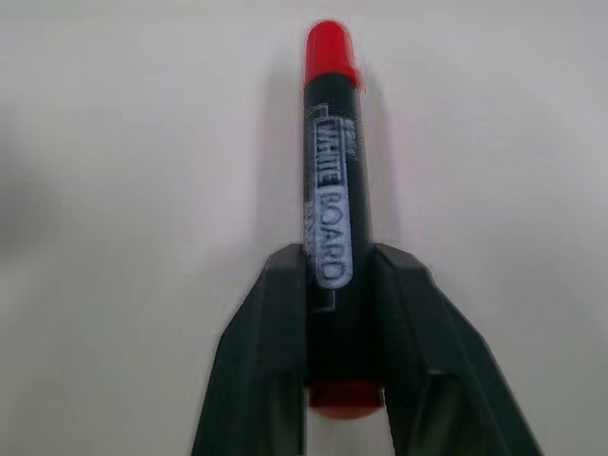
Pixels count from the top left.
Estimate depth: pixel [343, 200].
From the look of it, pixel [343, 200] is 3.6 inches from the camera.
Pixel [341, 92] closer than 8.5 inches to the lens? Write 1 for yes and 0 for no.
1
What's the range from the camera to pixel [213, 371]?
From the look of it, pixel [213, 371] is 2.4 inches from the camera.
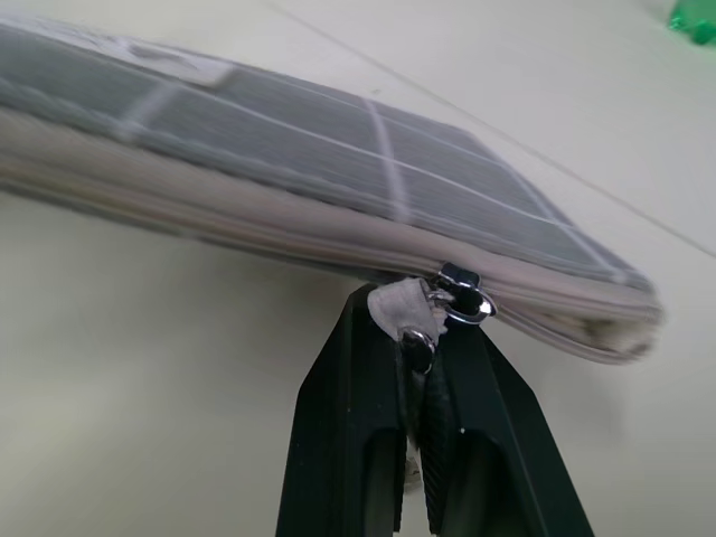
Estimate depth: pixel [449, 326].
From the look of it, pixel [449, 326] is 2.8 inches from the camera.
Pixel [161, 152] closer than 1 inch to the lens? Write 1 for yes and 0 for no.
0
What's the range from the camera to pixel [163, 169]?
From the look of it, pixel [163, 169] is 2.6 inches from the camera.
